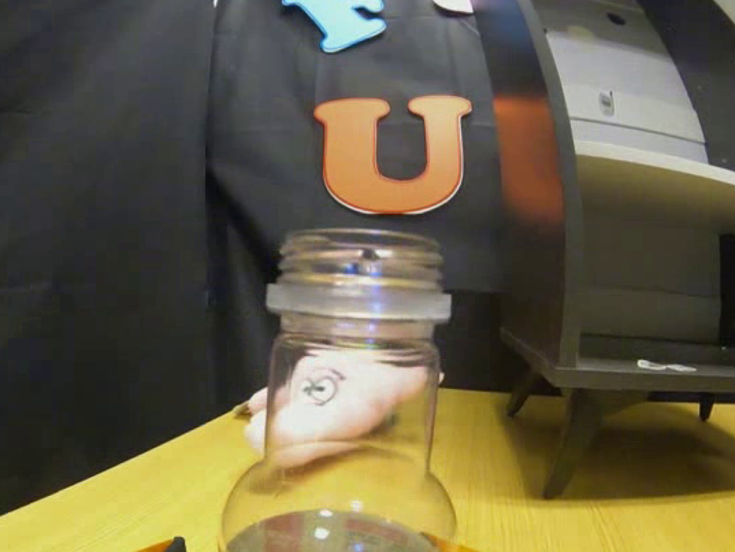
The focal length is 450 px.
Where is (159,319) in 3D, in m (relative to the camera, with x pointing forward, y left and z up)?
(0.727, 0.376, -0.080)

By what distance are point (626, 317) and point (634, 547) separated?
35.1cm

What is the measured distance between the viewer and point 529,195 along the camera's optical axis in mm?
398

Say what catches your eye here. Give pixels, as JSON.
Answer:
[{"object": "wooden table", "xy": [672, 541]}]

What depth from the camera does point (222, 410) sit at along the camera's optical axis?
0.825 metres

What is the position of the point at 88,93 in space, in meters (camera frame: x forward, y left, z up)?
(0.603, 0.466, 0.400)

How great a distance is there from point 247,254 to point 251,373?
0.267 meters

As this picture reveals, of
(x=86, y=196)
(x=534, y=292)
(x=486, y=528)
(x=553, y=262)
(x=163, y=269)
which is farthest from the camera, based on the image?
(x=163, y=269)

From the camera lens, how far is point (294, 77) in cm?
84.0

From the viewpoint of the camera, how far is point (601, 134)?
0.547m

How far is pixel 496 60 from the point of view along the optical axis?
18.00 inches

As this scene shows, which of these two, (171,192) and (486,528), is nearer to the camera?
(486,528)

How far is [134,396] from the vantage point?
2.211 ft

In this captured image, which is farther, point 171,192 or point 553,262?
point 171,192

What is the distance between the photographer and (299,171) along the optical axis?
81.2cm

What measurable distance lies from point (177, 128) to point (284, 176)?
24.2 cm

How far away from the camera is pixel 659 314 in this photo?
489mm

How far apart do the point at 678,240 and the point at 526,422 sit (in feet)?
1.125
